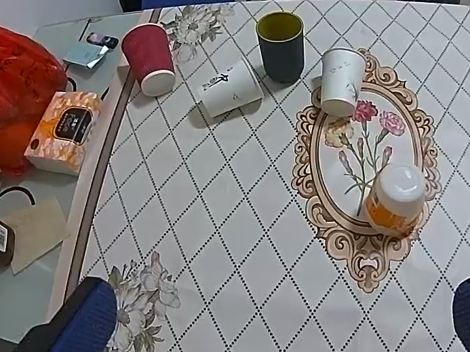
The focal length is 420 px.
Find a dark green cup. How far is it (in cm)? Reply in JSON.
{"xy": [281, 45], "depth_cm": 58.7}
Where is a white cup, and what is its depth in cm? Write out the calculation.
Pixel: (342, 80)
Edges: (339, 118), (344, 48)
Apparent size = sqrt((344 - 339)**2 + (118 - 48)**2) = 70 px
Real size ~ 10.7 cm
Depth = focal length * real size / apparent size = 420 * 10.7 / 70 = 64.2 cm
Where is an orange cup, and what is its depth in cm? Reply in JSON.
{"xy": [393, 199], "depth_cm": 46.4}
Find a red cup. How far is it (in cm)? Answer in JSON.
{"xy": [148, 58], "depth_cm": 64.0}
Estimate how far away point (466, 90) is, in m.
0.636
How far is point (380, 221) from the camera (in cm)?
49.8
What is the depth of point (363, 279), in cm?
50.1
